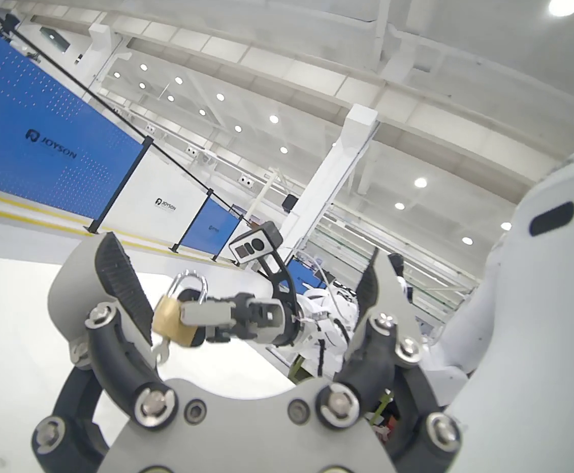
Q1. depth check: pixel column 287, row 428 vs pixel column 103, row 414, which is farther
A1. pixel column 103, row 414

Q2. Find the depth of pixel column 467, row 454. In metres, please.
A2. 0.287

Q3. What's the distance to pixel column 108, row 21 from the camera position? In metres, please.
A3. 5.840

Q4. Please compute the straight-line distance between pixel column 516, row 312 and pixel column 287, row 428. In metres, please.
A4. 0.410

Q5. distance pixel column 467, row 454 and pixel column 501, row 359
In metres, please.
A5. 0.124

